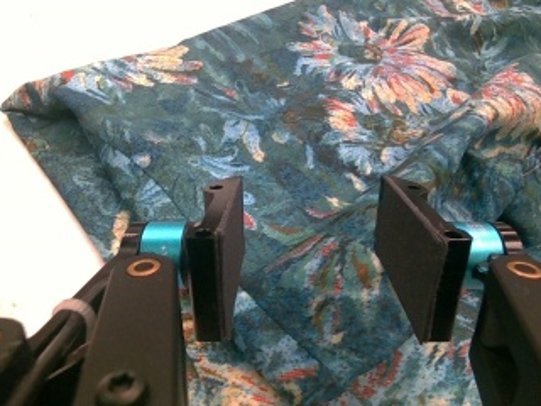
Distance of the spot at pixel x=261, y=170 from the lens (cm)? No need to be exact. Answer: About 19 cm from the camera.
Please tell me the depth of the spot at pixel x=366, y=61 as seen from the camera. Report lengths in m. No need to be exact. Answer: I'd say 0.27 m.
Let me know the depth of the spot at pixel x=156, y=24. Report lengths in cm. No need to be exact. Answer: 29 cm or so.
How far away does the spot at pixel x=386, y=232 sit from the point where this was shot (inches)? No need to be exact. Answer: Around 4 in.
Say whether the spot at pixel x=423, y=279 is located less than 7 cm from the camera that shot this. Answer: Nope.
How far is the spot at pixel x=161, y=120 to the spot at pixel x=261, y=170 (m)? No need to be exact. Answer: Close to 0.06 m.
